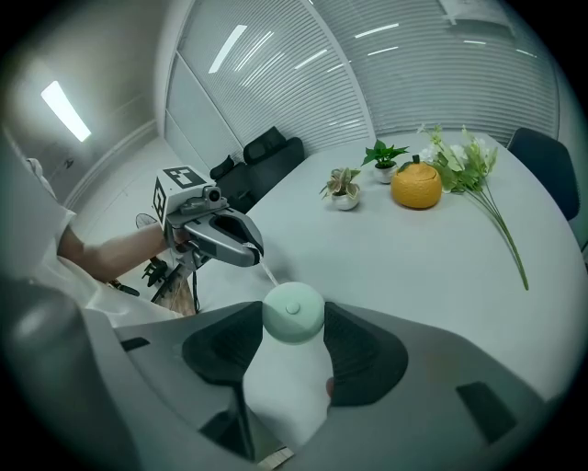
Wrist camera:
- the surface at (348, 110) range from camera: 558 mm
- distance from the surface at (394, 305) to the surface at (392, 150): 312 mm
- Euclidean the surface at (403, 144)–the surface at (321, 137): 510 mm
- distance from the surface at (348, 110) to the surface at (248, 195): 885 mm
- which farther the surface at (403, 144) or the surface at (248, 195): the surface at (248, 195)
- depth reading for the surface at (392, 150): 242 mm
- estimated depth of the surface at (394, 305): 136 mm
- the surface at (321, 137) depth: 758 mm
